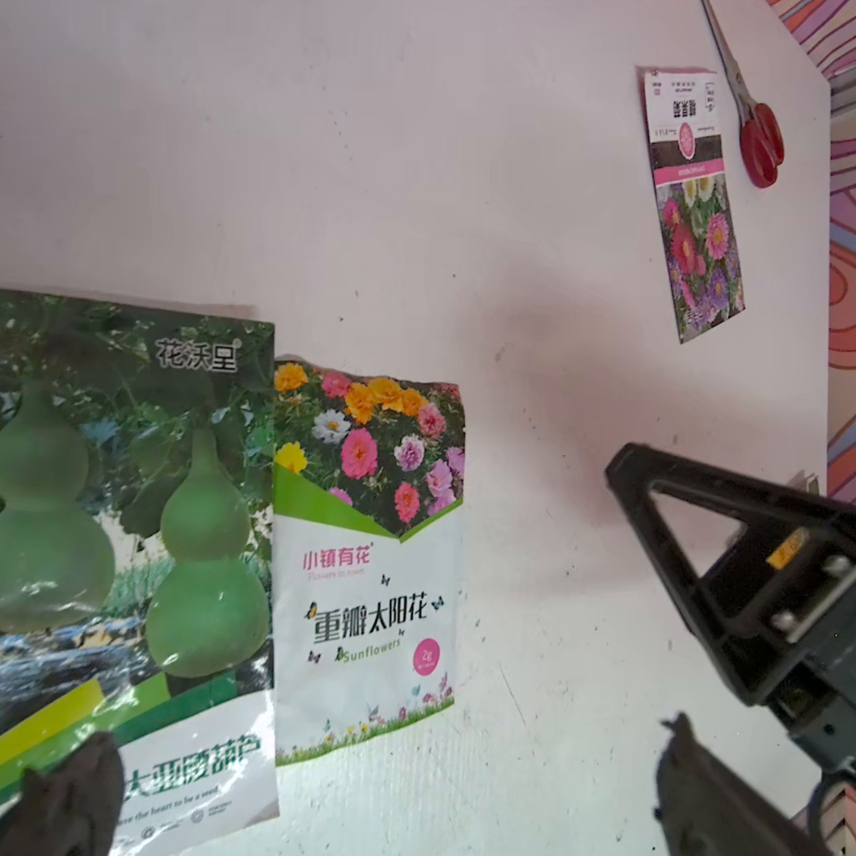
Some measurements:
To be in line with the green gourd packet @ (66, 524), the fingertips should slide 9.8 cm left.
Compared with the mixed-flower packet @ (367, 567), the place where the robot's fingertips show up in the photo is lower.
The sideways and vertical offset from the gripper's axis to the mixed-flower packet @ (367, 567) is 0.6 cm left and 5.7 cm down.
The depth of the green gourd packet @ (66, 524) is 16.8 cm.
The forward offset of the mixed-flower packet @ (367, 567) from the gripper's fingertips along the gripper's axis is 12.6 cm.
